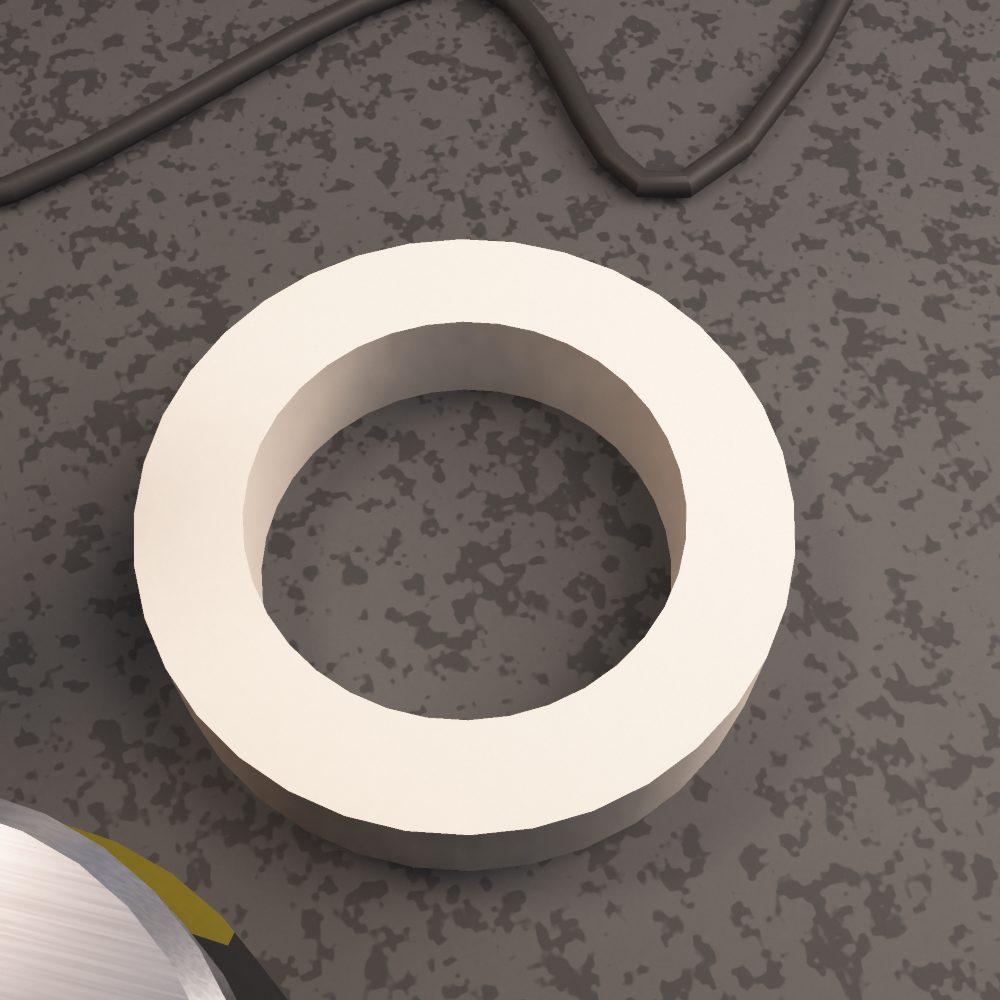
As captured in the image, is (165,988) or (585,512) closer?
(165,988)

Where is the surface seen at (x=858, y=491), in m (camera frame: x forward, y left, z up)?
(0.287, -0.068, 0.002)

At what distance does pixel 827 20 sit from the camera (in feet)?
1.093

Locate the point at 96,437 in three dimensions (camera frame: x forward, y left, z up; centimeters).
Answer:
(29.1, 7.8, 1.2)

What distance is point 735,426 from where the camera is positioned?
0.265 meters

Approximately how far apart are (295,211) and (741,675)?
0.141 m

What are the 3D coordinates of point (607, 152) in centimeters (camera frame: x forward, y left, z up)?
(31.6, -2.3, 7.3)

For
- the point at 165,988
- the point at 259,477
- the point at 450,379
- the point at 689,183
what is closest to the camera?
the point at 165,988

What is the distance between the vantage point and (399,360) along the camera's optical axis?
0.926 ft

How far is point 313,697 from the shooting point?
0.794ft

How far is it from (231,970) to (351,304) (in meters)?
0.172

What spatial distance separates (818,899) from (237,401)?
5.18 inches

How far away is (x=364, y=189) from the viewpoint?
31.8 centimetres

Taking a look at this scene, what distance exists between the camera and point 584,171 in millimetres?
321

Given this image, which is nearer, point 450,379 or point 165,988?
point 165,988

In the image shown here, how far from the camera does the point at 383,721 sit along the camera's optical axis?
0.240 metres

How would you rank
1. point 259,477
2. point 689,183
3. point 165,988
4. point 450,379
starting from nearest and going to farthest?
point 165,988 < point 259,477 < point 450,379 < point 689,183

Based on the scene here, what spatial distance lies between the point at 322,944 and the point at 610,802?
0.180 ft

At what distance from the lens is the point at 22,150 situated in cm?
32.2

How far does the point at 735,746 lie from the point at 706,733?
0.026m

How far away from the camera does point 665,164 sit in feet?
1.056

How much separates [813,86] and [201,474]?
0.165 meters
